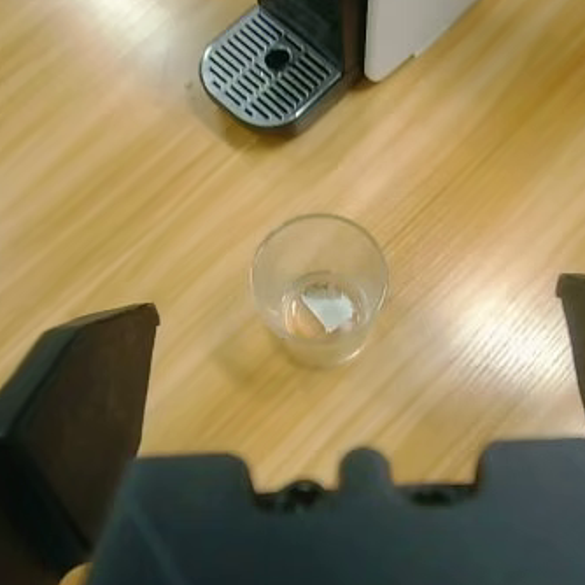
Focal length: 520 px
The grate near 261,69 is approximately 83 mm in width.
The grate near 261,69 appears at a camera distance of 357 mm.
